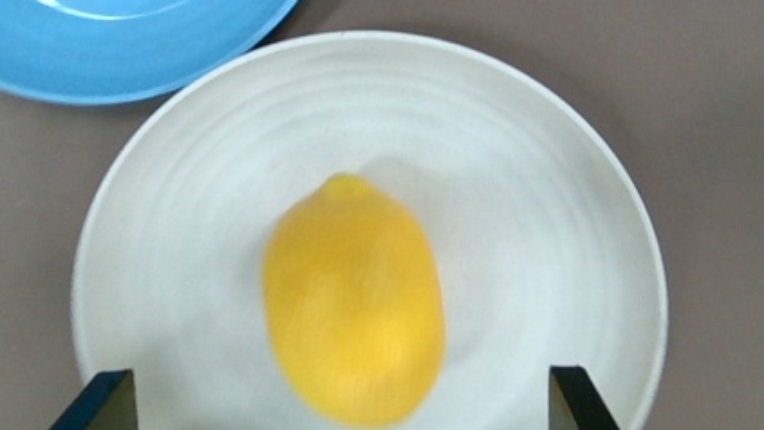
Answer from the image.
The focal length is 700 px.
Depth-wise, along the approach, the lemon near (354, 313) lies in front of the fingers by 54 millimetres.
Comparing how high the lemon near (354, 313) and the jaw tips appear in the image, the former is higher.
